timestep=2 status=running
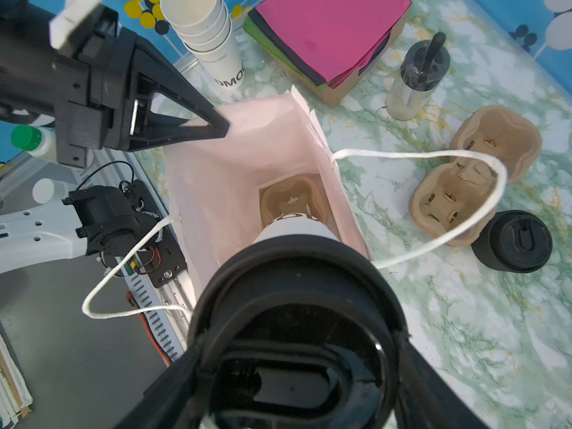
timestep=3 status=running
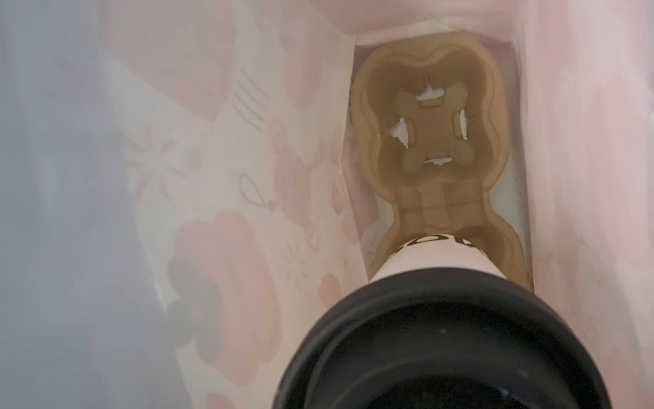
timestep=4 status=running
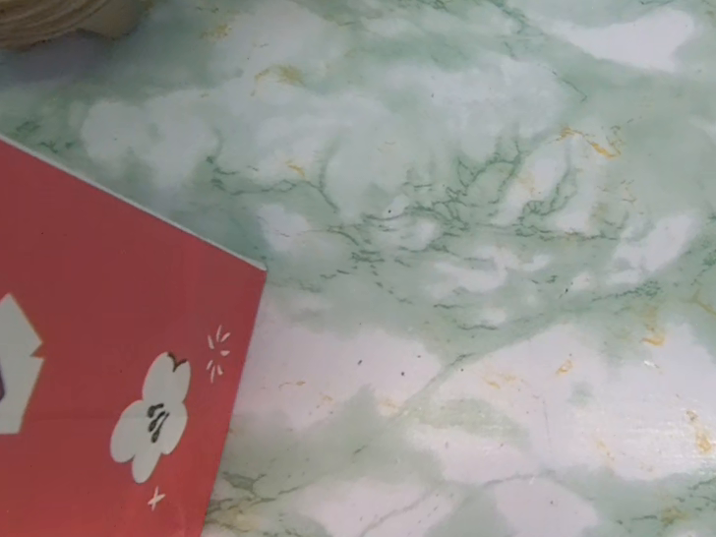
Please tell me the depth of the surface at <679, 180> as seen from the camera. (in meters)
Looks like 0.256 metres.
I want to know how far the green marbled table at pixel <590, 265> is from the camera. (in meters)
0.261 metres from the camera.
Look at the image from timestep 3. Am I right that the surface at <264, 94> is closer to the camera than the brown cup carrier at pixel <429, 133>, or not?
Yes
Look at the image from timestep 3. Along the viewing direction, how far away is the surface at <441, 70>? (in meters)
I'd estimate 0.253 metres.
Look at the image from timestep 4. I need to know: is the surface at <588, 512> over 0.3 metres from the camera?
No
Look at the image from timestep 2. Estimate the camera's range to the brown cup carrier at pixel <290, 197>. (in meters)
Roughly 0.432 metres from the viewpoint.
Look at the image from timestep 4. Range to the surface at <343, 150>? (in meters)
Somewhere near 0.299 metres.
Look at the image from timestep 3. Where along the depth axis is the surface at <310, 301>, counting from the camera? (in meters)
0.196 metres from the camera.
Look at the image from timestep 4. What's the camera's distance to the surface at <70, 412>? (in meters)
0.202 metres or so.
